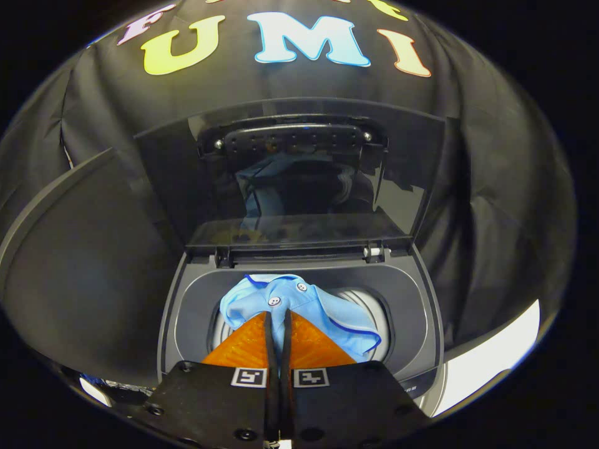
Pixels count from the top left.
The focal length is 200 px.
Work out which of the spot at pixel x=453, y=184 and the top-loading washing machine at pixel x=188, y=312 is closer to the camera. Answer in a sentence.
Between the spot at pixel x=453, y=184 and the top-loading washing machine at pixel x=188, y=312, the one more in the foreground is the top-loading washing machine at pixel x=188, y=312.
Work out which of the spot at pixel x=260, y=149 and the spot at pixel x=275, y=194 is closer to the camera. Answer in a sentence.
Between the spot at pixel x=260, y=149 and the spot at pixel x=275, y=194, the one more in the foreground is the spot at pixel x=260, y=149.
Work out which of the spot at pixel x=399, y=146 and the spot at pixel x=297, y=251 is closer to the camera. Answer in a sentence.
Between the spot at pixel x=399, y=146 and the spot at pixel x=297, y=251, the one more in the foreground is the spot at pixel x=399, y=146.
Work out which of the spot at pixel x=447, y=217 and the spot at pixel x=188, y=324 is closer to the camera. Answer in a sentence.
Between the spot at pixel x=447, y=217 and the spot at pixel x=188, y=324, the one more in the foreground is the spot at pixel x=188, y=324.
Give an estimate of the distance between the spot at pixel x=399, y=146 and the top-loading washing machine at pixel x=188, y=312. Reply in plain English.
Straight-line distance, the spot at pixel x=399, y=146 to the top-loading washing machine at pixel x=188, y=312: 37.7 centimeters.
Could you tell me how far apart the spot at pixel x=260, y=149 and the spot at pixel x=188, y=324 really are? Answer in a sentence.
The distance separating the spot at pixel x=260, y=149 and the spot at pixel x=188, y=324 is roughly 29.3 centimeters.
